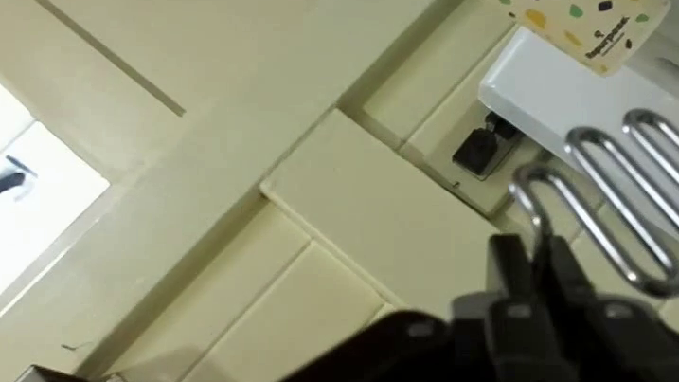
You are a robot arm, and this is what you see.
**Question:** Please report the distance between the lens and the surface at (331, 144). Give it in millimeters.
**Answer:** 608 millimeters

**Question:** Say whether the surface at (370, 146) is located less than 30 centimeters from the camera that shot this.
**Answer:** nope

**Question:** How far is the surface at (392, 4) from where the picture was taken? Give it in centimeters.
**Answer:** 66.9 centimeters

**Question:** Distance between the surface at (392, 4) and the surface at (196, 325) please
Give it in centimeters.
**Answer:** 34.7 centimeters

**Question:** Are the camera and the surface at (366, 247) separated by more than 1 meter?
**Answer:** nope

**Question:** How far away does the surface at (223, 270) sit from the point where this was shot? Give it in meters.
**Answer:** 0.594 meters

